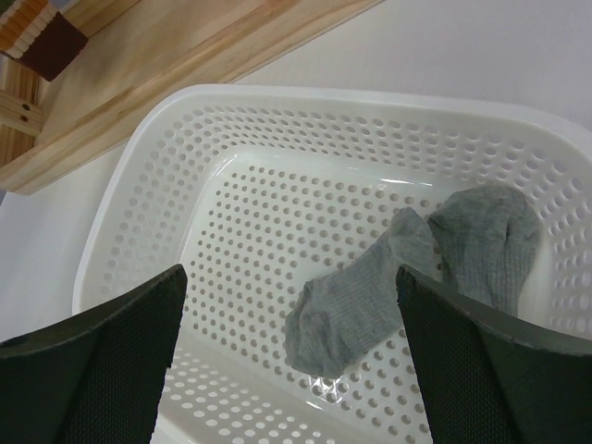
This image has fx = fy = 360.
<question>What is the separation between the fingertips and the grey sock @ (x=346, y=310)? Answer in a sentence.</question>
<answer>The gap between the jaw tips and the grey sock @ (x=346, y=310) is about 12.1 centimetres.</answer>
